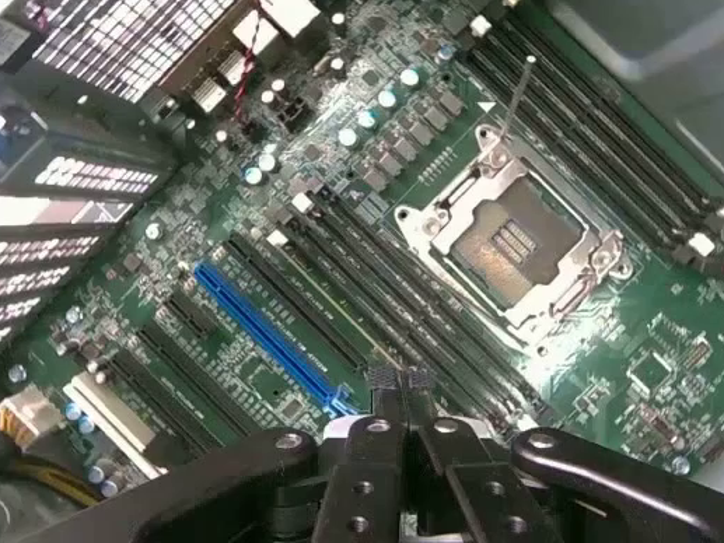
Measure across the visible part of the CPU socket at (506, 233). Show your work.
Physical size ≈ 8.7 cm
Endpoints: (454, 180), (578, 305)
Apparent size = √((578 - 454)² + (305 - 180)²) = 176 px
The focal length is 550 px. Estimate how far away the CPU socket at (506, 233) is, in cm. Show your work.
Distance = focal length × physical size / apparent size = 550 × 8.7 / 176 = 27.2 cm
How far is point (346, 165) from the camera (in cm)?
27.5
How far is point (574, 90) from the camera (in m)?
0.27
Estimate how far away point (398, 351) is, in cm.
27.4
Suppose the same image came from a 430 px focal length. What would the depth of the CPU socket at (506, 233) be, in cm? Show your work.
Distance = focal length × physical size / apparent size = 430 × 8.7 / 176 = 21.3 cm
